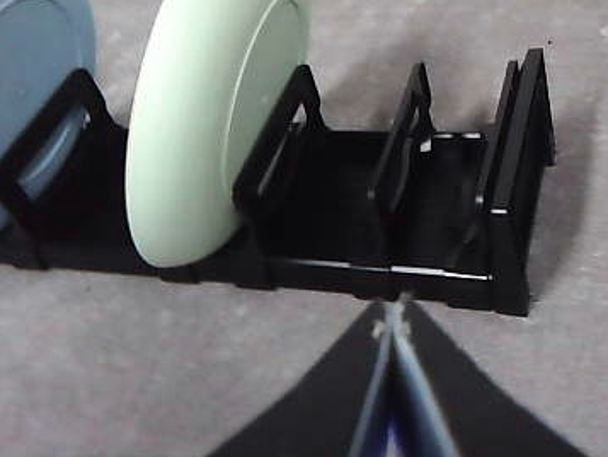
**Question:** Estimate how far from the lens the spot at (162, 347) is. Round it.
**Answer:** It's 45 centimetres away.

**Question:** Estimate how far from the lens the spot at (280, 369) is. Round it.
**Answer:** It's 41 centimetres away.

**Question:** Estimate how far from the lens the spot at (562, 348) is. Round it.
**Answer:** It's 37 centimetres away.

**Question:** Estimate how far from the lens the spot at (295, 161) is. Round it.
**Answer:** It's 47 centimetres away.

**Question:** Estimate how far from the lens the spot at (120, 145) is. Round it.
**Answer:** It's 56 centimetres away.

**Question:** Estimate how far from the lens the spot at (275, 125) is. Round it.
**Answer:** It's 43 centimetres away.

